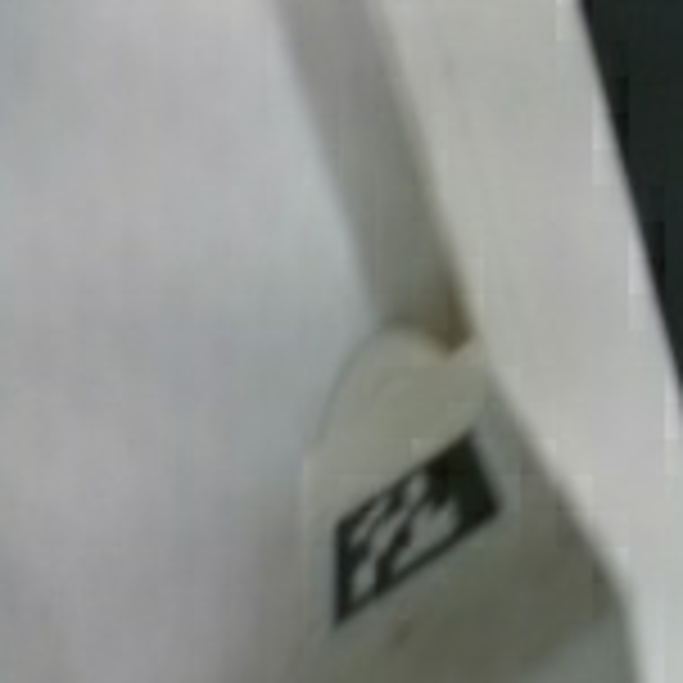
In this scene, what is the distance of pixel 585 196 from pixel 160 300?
82 mm

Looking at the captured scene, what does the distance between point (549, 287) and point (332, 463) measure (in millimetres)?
46

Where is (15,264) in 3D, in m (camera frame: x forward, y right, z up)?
(0.144, -0.063, 0.008)

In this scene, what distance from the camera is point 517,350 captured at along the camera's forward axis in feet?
0.399

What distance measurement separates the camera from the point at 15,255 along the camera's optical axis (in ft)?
0.472

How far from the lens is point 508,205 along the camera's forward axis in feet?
0.391

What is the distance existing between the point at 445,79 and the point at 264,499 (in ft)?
0.207

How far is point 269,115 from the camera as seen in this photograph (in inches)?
5.60

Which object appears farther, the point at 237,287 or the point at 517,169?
the point at 237,287

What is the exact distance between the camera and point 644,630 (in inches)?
5.01

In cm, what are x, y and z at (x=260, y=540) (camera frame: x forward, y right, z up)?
(15.0, -1.7, -2.4)

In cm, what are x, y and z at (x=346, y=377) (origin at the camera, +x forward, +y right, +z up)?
(14.7, 0.1, -0.4)

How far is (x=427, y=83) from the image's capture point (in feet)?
0.386

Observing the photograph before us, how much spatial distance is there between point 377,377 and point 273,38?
0.141 ft

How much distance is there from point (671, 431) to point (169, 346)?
0.316ft

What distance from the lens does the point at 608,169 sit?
119 millimetres

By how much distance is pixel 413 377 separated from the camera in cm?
14.2

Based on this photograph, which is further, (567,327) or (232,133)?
(232,133)

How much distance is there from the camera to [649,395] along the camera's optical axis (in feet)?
0.403

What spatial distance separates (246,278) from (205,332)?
1.0 centimetres
